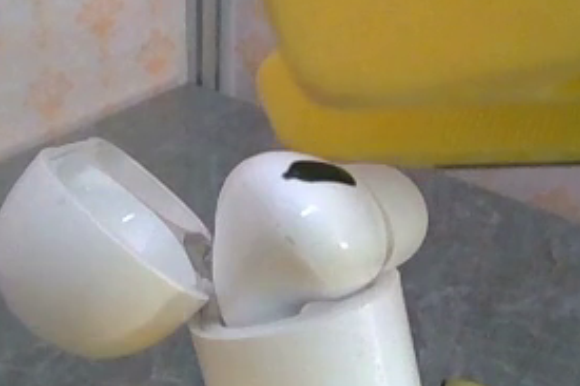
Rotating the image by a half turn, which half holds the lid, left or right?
right
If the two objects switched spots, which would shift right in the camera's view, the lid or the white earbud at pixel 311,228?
the lid
